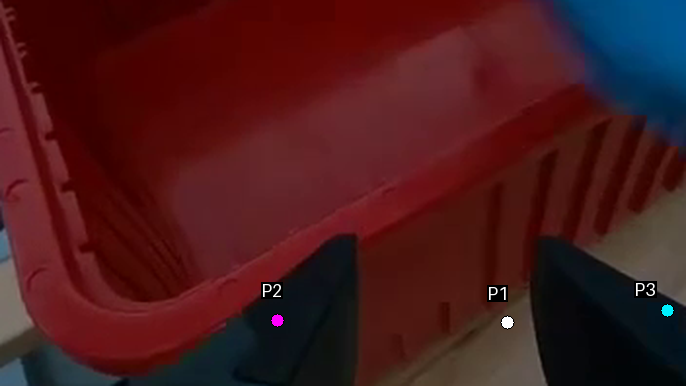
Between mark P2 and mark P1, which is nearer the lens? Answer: mark P2
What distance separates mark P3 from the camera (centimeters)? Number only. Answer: 7.5
